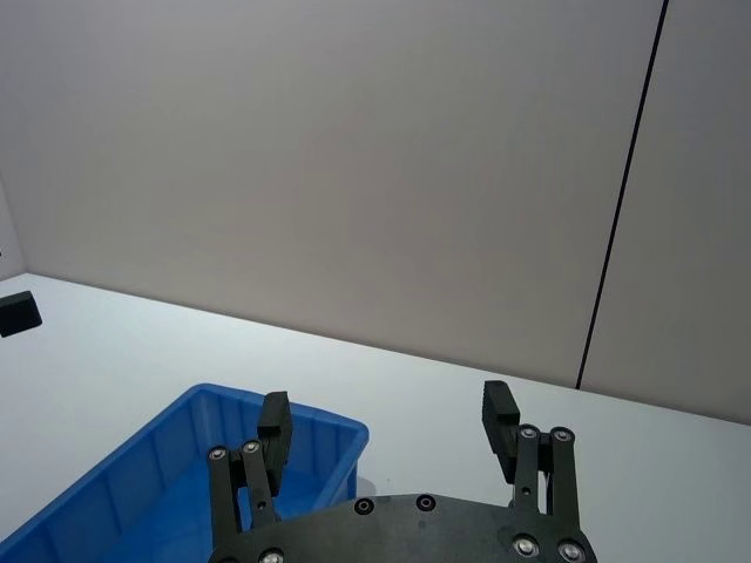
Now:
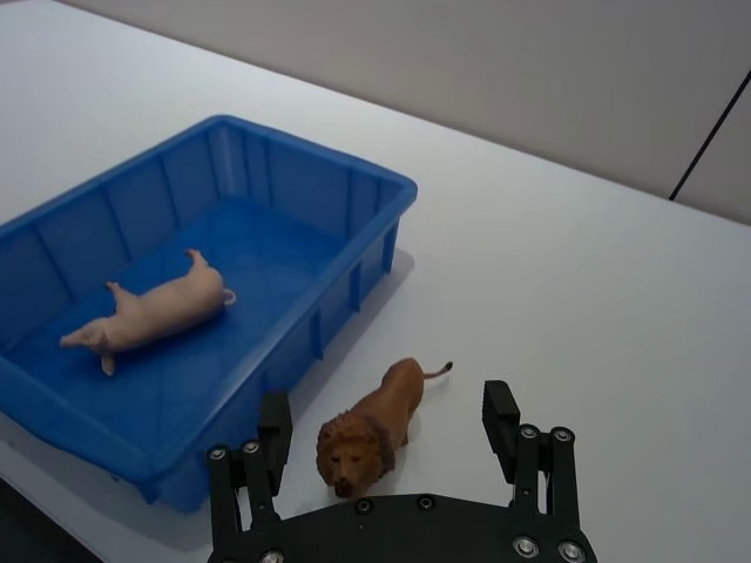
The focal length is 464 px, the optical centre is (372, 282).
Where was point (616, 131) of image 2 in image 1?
[520, 341]
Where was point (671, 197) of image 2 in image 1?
[577, 386]
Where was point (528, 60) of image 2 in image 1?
[440, 296]
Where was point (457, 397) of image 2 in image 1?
out of view
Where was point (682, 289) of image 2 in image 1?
[601, 473]
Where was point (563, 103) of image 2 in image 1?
[474, 324]
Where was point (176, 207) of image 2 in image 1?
[162, 472]
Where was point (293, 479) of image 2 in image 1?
out of view
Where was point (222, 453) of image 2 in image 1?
on the gripper
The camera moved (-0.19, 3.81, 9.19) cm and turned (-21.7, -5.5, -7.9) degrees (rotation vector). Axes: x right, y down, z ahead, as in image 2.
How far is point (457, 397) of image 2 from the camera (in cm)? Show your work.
Same point in image 1: out of view, so can't triangulate
Depth by eye ≈ 28.1 cm
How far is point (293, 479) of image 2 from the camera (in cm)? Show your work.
Same point in image 1: out of view, so can't triangulate
Depth by eye ≈ 23.8 cm
